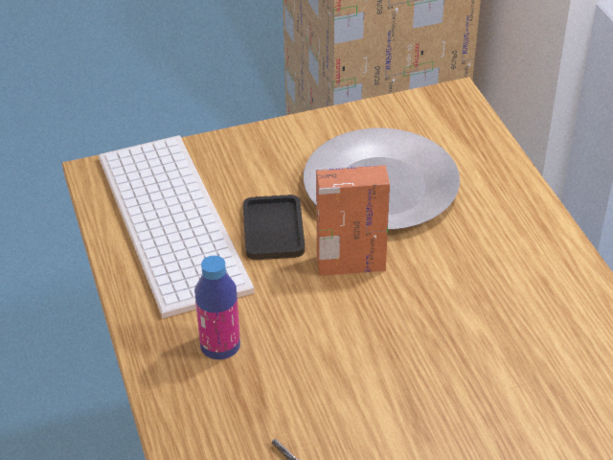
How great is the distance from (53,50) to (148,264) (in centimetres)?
216.5

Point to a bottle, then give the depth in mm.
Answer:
[216,310], 1514 mm

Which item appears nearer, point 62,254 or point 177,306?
point 177,306

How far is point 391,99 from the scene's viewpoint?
6.512 feet

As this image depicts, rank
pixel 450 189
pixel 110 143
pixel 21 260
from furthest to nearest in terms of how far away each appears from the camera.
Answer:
pixel 110 143 > pixel 21 260 > pixel 450 189

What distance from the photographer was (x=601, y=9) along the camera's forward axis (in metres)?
2.52

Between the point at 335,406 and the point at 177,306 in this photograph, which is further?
the point at 177,306

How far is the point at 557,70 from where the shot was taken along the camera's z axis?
2633mm

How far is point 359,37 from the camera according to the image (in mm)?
2786

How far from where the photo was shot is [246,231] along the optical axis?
1.74 meters

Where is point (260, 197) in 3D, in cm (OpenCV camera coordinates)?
(-6.8, -4.7, 179.1)

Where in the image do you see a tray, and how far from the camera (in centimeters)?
[273,227], 175.7 centimeters

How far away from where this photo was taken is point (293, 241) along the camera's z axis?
173.4cm

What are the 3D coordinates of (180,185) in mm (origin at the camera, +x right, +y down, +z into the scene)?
(-187, -66, 1807)

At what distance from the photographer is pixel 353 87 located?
9.437ft

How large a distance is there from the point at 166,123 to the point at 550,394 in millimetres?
2084

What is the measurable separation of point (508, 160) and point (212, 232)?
0.48 metres

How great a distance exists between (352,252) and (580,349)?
329mm

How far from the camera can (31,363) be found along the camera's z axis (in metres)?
2.77
